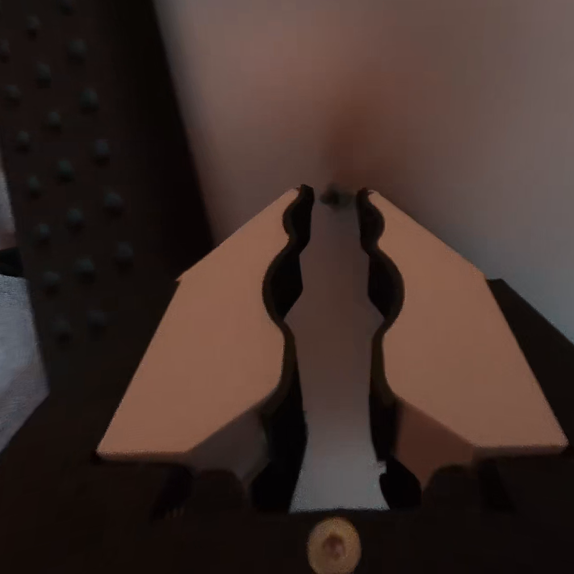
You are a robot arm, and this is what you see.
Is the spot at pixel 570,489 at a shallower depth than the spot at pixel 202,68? Yes
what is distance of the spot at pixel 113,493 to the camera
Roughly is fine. Approximately 7 cm
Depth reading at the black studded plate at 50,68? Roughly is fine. Approximately 20 cm
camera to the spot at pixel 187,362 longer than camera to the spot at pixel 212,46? No
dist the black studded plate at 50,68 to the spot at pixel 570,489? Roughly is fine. Approximately 23 cm
